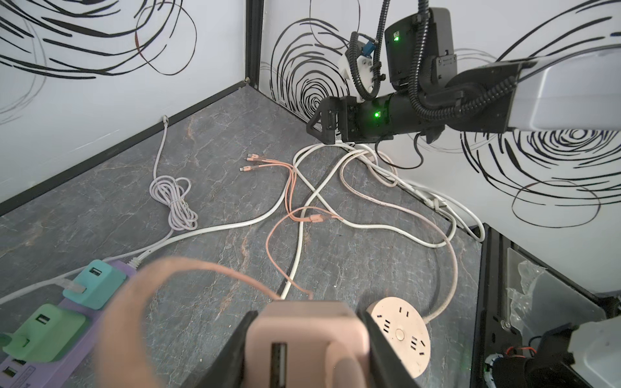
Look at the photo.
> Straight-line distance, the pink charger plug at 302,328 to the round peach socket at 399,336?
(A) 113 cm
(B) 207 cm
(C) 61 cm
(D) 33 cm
(D) 33 cm
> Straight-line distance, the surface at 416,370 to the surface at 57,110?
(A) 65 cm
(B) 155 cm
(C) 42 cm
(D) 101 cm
(A) 65 cm
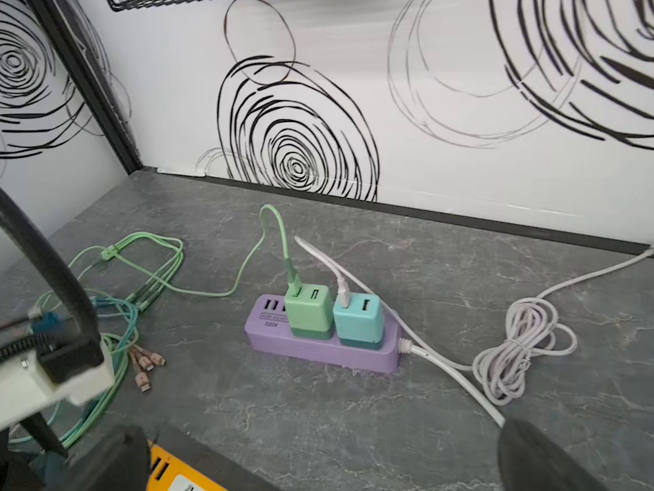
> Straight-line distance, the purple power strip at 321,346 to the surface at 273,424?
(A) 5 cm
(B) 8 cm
(B) 8 cm
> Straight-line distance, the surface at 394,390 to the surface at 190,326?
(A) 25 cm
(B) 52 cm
(A) 25 cm
